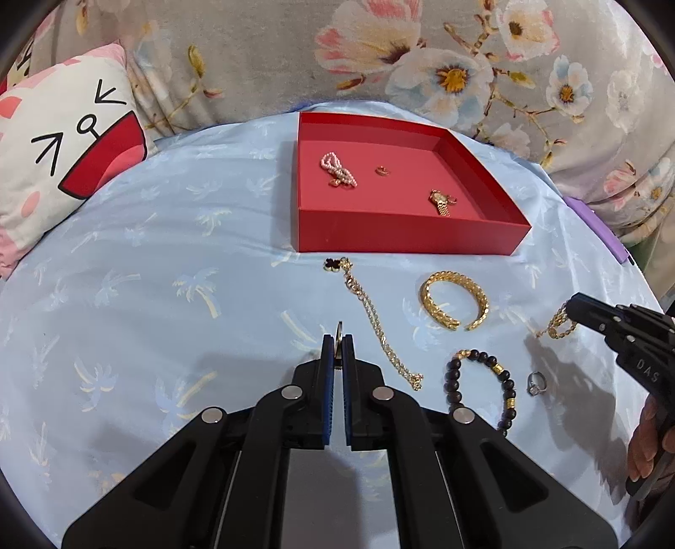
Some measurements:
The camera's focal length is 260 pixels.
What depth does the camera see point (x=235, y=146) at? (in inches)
13.5 in
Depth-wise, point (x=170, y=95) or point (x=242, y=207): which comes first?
point (x=242, y=207)
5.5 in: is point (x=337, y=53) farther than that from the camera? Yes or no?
yes
